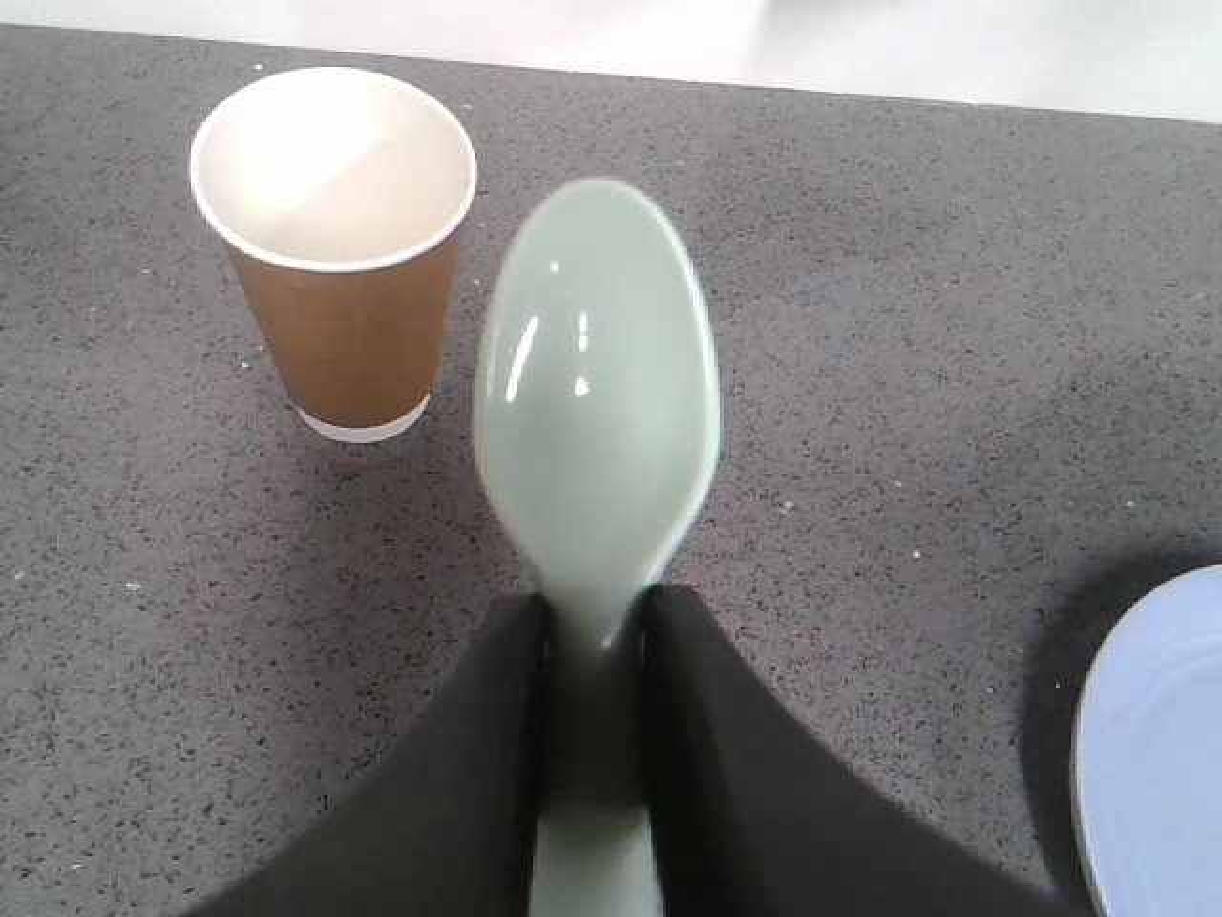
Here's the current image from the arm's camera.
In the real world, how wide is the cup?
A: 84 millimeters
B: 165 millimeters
A
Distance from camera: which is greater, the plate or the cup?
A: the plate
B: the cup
A
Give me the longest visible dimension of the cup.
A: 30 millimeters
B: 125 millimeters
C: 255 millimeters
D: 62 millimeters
B
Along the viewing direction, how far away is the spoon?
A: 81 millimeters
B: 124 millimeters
B
